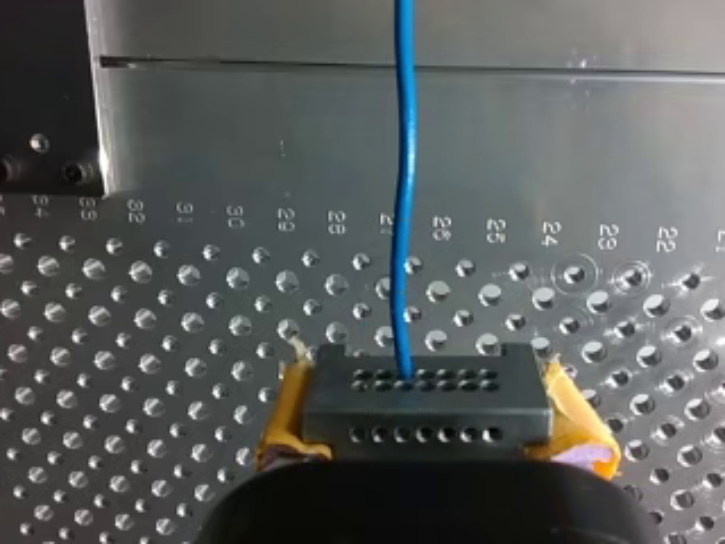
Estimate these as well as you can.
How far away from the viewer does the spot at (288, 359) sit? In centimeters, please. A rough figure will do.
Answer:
28 centimetres
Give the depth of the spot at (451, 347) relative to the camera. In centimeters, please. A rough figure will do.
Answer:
27 centimetres
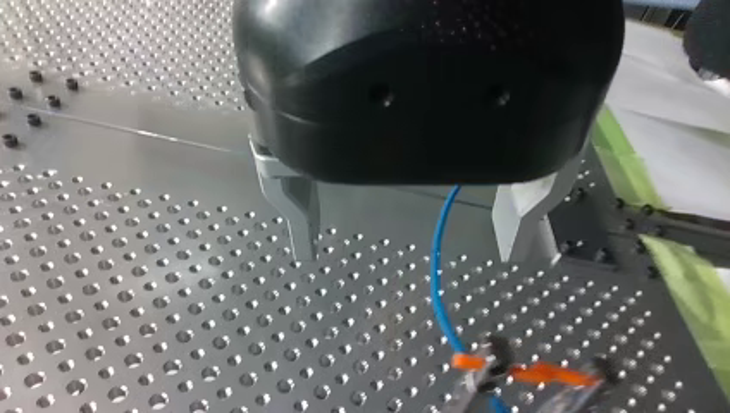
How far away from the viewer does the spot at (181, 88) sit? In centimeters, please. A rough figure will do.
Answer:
48 centimetres
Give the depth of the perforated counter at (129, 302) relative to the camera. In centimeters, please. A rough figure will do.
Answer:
30 centimetres
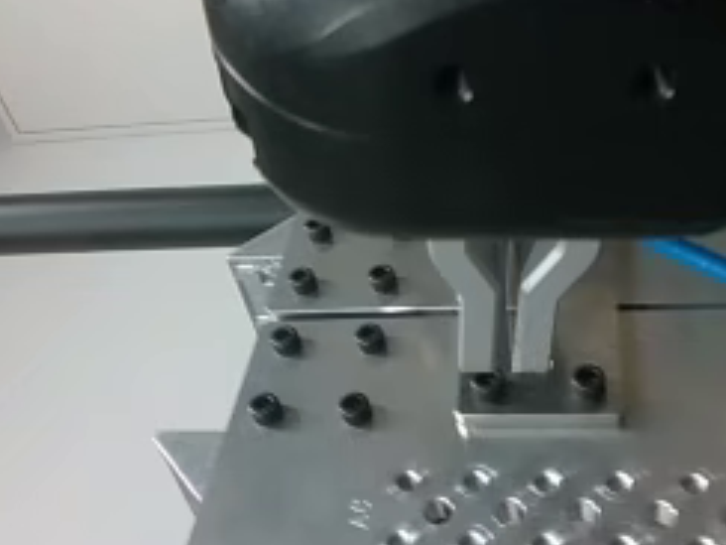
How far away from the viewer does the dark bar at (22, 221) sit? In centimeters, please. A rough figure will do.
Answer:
46 centimetres
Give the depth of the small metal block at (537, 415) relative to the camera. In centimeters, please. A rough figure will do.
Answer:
26 centimetres
